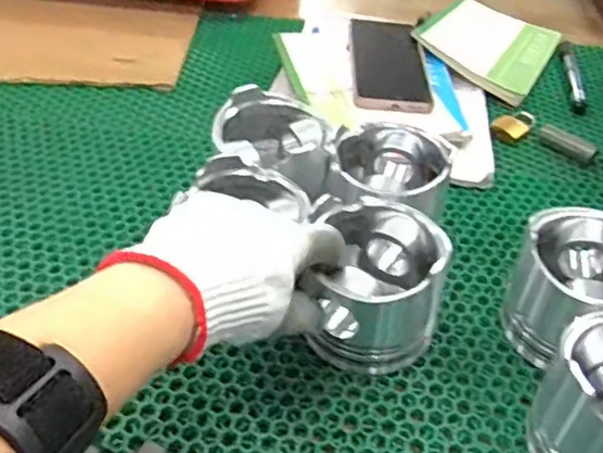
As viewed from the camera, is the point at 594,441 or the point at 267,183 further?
the point at 267,183

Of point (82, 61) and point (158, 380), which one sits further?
point (82, 61)

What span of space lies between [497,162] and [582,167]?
0.266 feet

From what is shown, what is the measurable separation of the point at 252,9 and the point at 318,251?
53.3 cm

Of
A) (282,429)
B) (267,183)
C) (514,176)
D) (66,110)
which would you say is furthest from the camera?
(66,110)

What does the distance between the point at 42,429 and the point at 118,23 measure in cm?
62.6

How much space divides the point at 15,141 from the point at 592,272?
50.2cm

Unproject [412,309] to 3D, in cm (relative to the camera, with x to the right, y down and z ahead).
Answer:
(7.1, 5.3, 40.5)

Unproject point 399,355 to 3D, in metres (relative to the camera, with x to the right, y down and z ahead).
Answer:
(0.065, 0.086, 0.421)

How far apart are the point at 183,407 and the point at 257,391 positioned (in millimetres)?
46

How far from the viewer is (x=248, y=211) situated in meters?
0.37

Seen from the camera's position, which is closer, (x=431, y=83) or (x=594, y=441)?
(x=594, y=441)

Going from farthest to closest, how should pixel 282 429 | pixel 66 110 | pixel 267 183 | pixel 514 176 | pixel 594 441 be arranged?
pixel 66 110 → pixel 514 176 → pixel 267 183 → pixel 282 429 → pixel 594 441

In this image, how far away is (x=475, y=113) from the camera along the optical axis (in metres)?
0.63

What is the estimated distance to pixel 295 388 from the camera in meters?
0.41

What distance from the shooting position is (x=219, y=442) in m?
0.39

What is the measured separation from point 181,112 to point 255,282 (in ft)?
1.20

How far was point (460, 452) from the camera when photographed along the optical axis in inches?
15.12

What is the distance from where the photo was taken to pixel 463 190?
560 mm

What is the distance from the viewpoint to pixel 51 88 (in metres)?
0.67

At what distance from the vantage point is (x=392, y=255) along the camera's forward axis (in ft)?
1.45

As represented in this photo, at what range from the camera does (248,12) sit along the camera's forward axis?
815 mm

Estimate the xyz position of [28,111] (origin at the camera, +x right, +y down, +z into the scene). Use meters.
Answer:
(-0.264, -0.112, 0.638)
